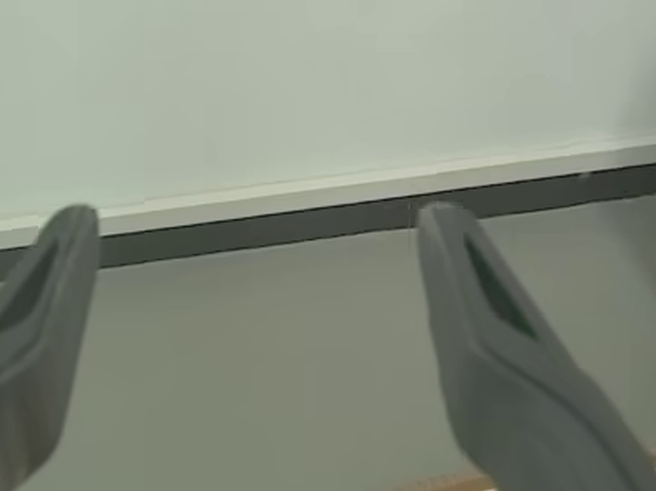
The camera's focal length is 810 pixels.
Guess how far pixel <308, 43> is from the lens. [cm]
64.5
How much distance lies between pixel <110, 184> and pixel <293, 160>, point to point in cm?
16.4
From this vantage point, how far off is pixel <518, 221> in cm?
80.8
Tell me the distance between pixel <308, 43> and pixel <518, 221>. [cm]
29.6
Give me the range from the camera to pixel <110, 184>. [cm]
68.7
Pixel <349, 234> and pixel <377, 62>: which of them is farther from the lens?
pixel <349, 234>
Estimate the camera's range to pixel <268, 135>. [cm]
69.2
